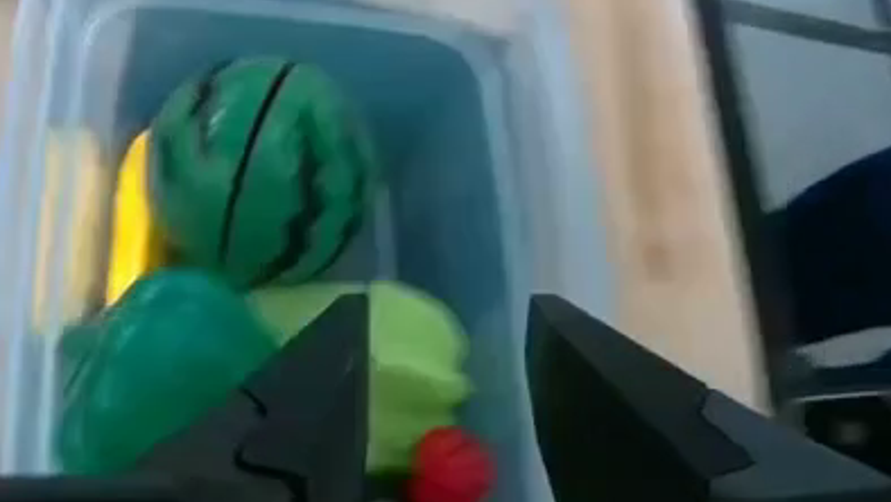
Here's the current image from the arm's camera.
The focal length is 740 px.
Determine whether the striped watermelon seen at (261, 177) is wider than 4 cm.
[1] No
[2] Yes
[2]
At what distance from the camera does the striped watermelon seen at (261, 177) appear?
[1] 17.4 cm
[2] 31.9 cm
[1]
